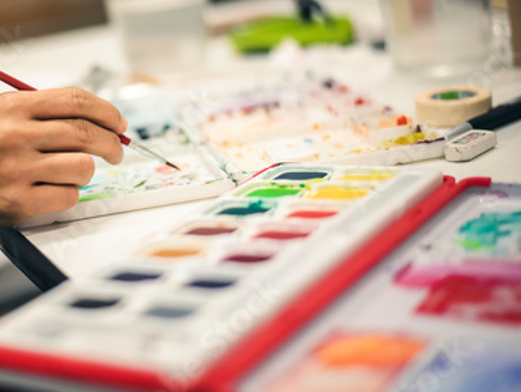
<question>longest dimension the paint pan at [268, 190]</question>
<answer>3.7 centimeters</answer>
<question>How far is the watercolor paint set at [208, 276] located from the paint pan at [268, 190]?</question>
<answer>10.7 centimeters</answer>
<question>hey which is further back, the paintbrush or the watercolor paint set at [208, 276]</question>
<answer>The paintbrush</answer>
